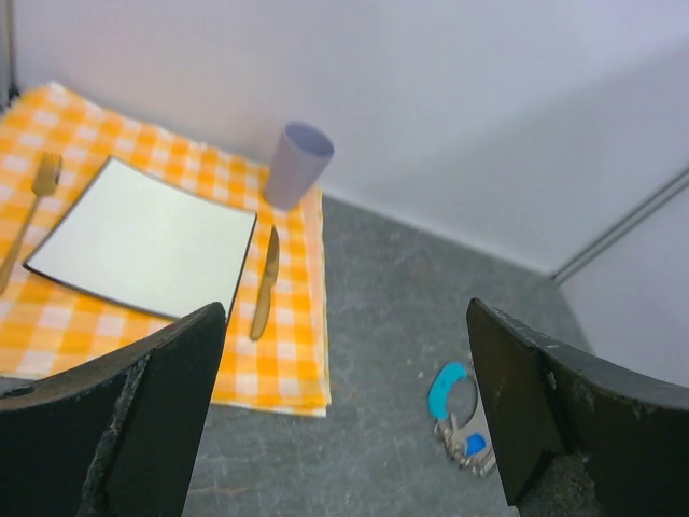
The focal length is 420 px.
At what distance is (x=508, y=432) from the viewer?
0.368ft

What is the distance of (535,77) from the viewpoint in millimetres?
702

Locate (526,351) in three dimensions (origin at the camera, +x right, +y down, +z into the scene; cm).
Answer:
(4.3, 2.2, 10.3)

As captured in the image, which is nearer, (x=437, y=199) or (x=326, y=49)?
(x=326, y=49)

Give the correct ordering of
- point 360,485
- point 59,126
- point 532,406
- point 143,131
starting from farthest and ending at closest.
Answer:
1. point 143,131
2. point 59,126
3. point 360,485
4. point 532,406

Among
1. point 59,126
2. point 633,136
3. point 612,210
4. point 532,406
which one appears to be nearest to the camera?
point 532,406

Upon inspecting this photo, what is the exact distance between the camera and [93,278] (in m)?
0.46

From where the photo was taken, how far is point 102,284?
465mm

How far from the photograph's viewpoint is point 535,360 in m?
0.10

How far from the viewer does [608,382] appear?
0.08 meters

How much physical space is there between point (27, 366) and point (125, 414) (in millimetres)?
402

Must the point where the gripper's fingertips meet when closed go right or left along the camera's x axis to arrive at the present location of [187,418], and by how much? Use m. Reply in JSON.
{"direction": "left", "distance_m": 0.043}

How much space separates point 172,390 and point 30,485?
0.140 ft

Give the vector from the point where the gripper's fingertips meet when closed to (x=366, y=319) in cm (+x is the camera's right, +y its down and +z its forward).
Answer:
(2.6, 7.2, 49.4)

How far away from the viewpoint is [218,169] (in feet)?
2.27

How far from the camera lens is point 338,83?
26.83 inches

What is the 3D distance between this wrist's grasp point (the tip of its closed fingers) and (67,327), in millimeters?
400

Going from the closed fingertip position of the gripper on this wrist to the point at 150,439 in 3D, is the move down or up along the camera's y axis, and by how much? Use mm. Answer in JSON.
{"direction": "down", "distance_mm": 22}

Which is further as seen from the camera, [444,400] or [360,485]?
[444,400]

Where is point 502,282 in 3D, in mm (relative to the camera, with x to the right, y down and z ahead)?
(328, 50, 913)

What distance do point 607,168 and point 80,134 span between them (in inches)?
37.47

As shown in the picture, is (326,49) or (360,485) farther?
(326,49)

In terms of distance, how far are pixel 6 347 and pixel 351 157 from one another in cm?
57.7

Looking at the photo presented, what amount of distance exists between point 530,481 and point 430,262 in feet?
2.43

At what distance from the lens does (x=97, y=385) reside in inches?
3.00

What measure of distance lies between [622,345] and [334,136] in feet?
2.47

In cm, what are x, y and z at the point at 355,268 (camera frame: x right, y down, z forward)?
(0.9, 1.5, 70.9)
